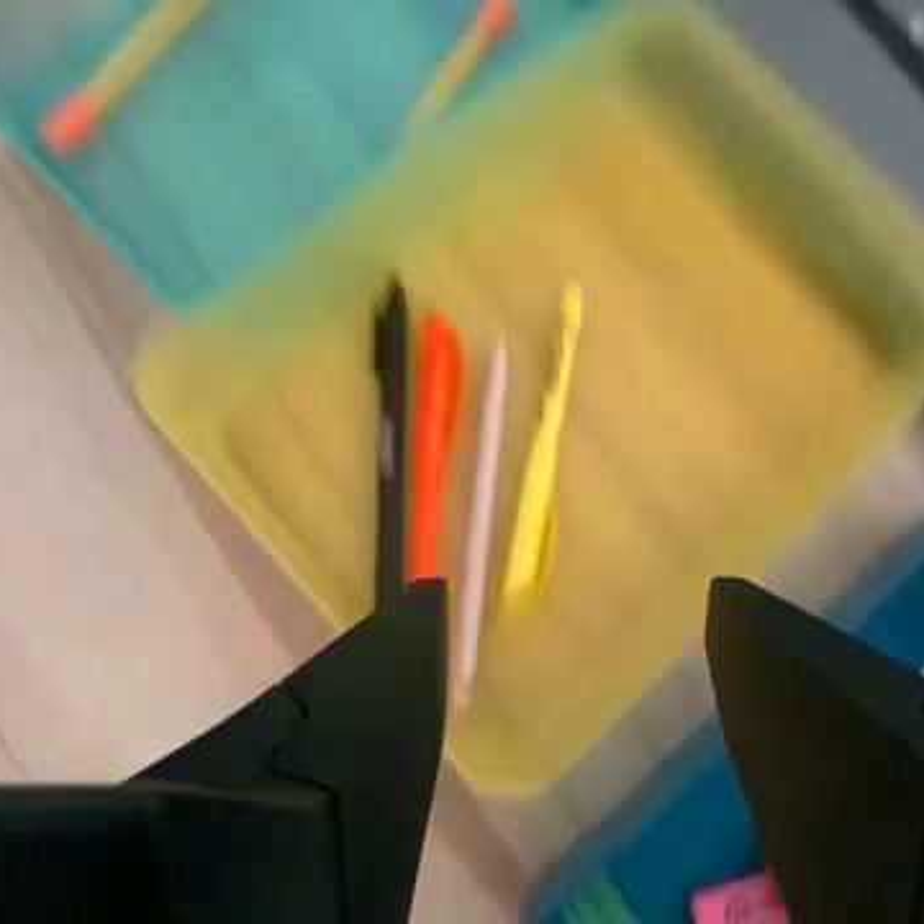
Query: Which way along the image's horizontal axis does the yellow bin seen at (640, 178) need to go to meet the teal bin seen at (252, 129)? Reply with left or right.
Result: left
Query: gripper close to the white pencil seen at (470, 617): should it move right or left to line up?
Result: left
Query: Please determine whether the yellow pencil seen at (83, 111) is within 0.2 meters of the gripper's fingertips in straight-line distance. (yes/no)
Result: no
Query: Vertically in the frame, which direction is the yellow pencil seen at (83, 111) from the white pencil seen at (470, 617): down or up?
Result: up
